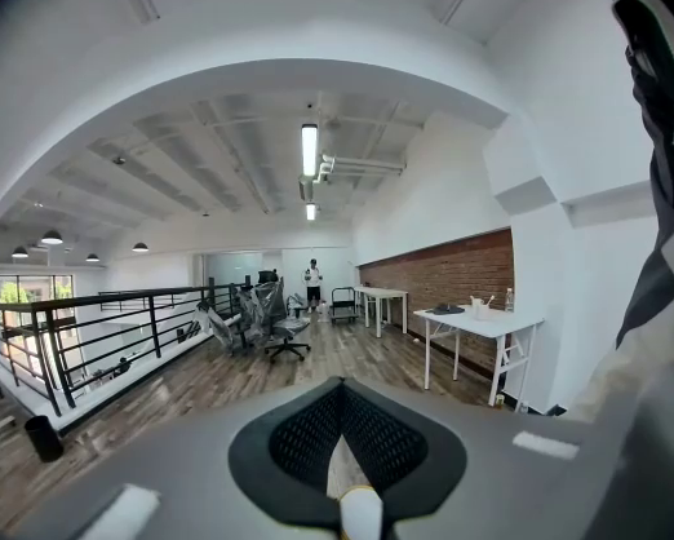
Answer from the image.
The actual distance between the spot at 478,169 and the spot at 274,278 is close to 9.2 feet.
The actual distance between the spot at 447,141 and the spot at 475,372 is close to 8.3 feet.
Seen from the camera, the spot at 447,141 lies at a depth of 6.0 feet.
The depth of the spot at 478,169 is 4.8 feet.
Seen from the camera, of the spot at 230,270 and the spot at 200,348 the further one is the spot at 230,270.
